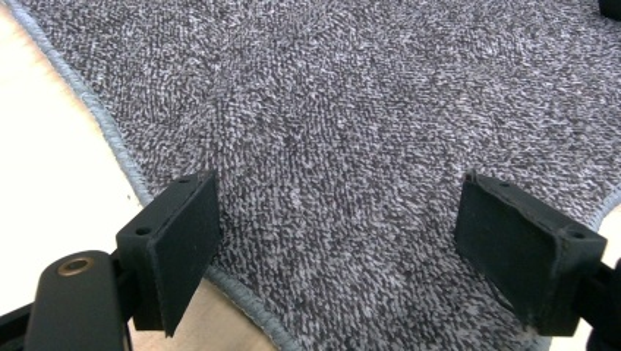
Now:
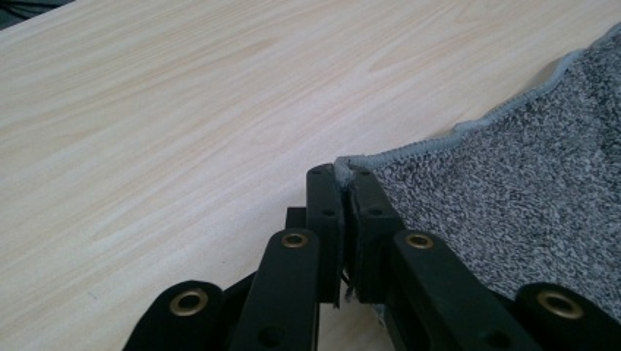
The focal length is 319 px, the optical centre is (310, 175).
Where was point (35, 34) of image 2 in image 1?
out of view
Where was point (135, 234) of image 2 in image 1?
out of view
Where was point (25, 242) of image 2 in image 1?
out of view
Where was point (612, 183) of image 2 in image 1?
out of view
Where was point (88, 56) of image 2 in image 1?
out of view
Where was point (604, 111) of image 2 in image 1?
out of view
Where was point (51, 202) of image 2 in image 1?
out of view
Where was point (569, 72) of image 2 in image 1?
out of view
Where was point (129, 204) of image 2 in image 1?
out of view
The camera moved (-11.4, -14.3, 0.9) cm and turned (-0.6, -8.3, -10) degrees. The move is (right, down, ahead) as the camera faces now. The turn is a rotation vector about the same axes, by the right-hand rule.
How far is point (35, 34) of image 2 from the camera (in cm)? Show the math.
In image 1: out of view, so can't triangulate
Depth by eye: about 21.8 cm
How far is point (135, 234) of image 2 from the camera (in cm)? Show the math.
In image 1: out of view, so can't triangulate
Depth by eye: about 15.9 cm
